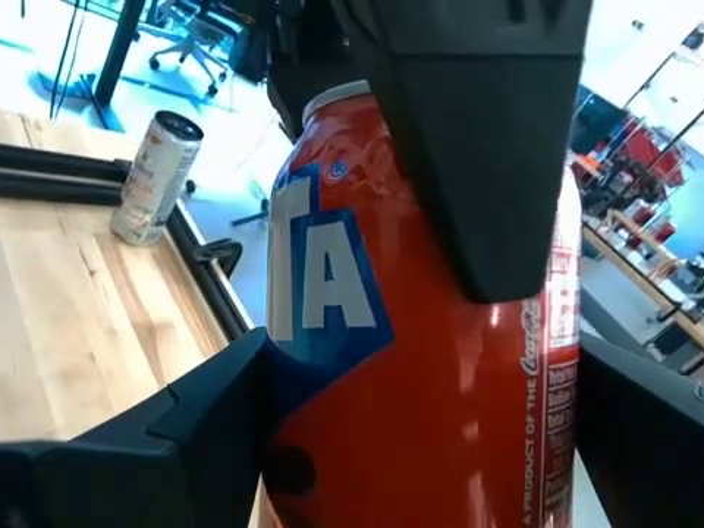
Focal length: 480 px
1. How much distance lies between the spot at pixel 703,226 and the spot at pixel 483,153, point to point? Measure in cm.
415.7 cm.
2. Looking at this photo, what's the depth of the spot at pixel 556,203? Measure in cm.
7.4 cm.
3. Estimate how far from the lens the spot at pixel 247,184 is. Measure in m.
2.660 m.
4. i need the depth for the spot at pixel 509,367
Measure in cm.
7.1 cm.
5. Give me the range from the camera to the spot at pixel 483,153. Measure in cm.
7.1 cm.
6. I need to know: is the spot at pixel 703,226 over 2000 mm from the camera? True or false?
True.
